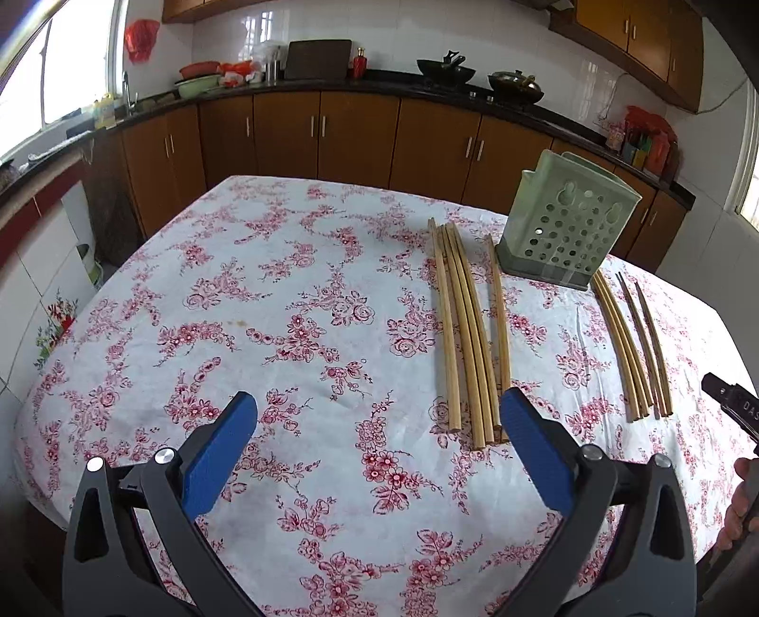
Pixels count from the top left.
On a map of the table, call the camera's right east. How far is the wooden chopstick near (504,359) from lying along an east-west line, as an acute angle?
77 deg

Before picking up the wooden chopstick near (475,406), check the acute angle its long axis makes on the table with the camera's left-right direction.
89 deg

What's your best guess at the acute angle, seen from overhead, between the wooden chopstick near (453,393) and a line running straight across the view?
86 deg

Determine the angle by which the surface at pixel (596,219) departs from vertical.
5 deg

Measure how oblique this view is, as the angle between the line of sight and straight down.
45 deg

